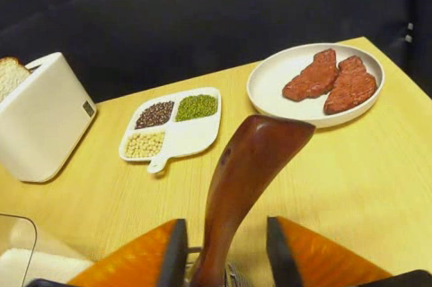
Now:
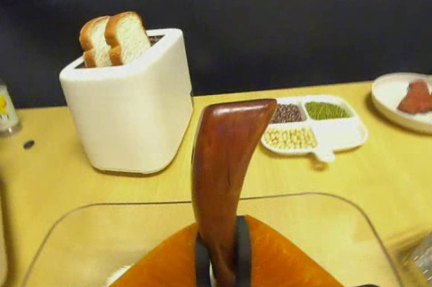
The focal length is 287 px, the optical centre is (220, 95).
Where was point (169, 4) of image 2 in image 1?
[70, 22]
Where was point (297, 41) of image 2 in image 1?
[199, 25]
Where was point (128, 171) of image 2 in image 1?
[32, 181]
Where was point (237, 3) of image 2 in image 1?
[126, 4]
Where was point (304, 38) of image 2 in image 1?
[206, 20]
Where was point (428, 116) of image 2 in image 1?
[319, 100]
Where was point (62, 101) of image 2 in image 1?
hidden
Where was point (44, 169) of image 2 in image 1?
out of view
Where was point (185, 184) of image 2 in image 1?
[63, 190]
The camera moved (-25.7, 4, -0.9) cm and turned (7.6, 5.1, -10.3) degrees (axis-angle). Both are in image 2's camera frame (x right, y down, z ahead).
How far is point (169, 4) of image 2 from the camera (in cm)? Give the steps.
In image 1: (70, 22)
Lens distortion: too large to triangulate
Depth ≈ 58.3 cm
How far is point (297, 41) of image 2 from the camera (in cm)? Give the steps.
In image 1: (199, 25)
Lens distortion: too large to triangulate
Depth ≈ 64.1 cm
